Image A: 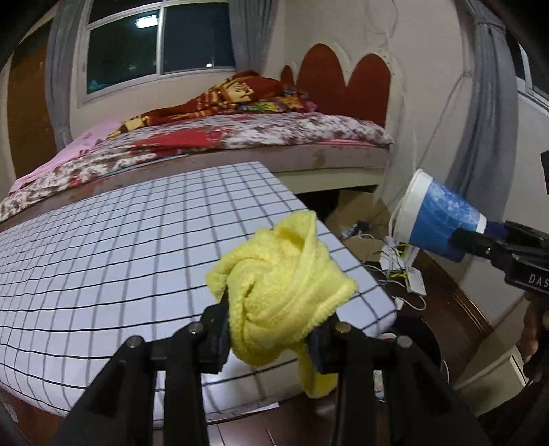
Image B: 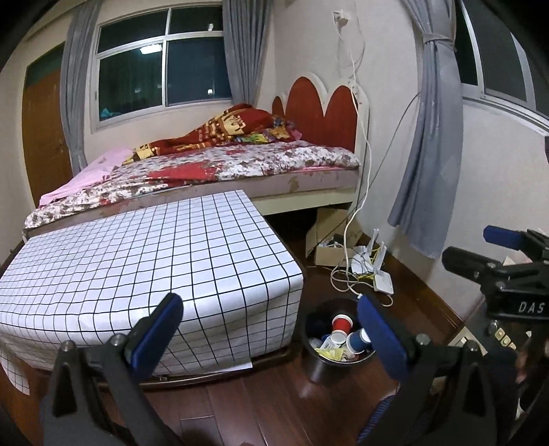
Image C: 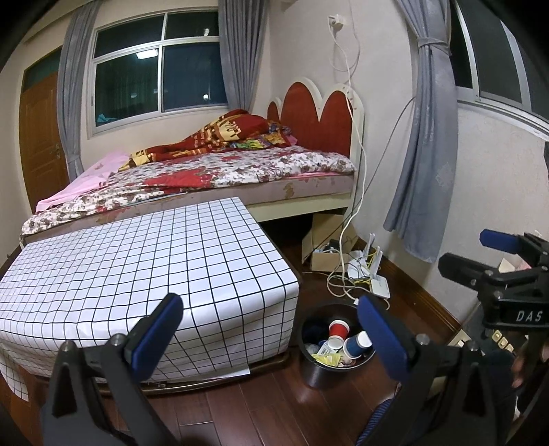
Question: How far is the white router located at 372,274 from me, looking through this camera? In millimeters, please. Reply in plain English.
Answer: The picture puts the white router located at 372,274 at a depth of 968 mm.

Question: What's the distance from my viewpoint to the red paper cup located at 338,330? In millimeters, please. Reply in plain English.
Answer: Looking through the camera, the red paper cup located at 338,330 is about 586 mm away.

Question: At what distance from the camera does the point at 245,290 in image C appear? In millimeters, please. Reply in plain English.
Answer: The point at 245,290 in image C sits 387 mm from the camera.

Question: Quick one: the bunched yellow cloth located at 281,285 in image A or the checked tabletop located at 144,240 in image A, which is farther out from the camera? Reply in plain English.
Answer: When the checked tabletop located at 144,240 in image A and the bunched yellow cloth located at 281,285 in image A are compared by camera distance, the farther is the checked tabletop.

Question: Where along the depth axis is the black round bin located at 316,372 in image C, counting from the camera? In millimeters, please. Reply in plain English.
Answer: Relative to the camera, the black round bin located at 316,372 in image C sits at a depth of 490 mm.

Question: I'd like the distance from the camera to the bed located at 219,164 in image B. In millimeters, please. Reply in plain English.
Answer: The z-distance from the camera to the bed located at 219,164 in image B is 880 mm.

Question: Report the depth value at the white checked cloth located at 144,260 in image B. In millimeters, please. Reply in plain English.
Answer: The estimated depth of the white checked cloth located at 144,260 in image B from the camera is 447 mm.

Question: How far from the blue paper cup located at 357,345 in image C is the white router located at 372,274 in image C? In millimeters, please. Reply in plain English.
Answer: In the real scene, the white router located at 372,274 in image C and the blue paper cup located at 357,345 in image C are separated by 564 mm, point to point.

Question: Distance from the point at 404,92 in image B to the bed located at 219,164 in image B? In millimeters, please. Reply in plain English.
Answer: As the crow flies, the bed located at 219,164 in image B to the point at 404,92 in image B is 968 mm.

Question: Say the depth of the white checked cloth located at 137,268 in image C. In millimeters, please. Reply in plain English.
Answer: The range from the camera to the white checked cloth located at 137,268 in image C is 447 mm.

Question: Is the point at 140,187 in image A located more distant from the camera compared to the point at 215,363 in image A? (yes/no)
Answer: yes

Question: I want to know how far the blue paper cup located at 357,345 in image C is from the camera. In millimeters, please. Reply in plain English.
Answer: The camera sees the blue paper cup located at 357,345 in image C at a depth of 492 mm.

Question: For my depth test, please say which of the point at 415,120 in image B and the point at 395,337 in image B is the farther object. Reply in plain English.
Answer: Between the point at 415,120 in image B and the point at 395,337 in image B, the one lying at greater depth is the point at 415,120 in image B.

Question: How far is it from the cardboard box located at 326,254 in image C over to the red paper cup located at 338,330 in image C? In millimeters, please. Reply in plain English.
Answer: As the crow flies, the cardboard box located at 326,254 in image C to the red paper cup located at 338,330 in image C is 505 mm.

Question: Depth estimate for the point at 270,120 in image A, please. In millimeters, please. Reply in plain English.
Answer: The point at 270,120 in image A lies at roughly 811 mm from the camera.

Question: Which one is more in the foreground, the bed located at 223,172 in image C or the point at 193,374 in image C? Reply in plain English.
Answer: For the bed located at 223,172 in image C versus the point at 193,374 in image C, closer to the camera is the point at 193,374 in image C.

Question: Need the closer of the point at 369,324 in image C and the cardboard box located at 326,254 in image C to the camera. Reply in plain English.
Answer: Of the point at 369,324 in image C and the cardboard box located at 326,254 in image C, the one in front from the camera's view is the point at 369,324 in image C.

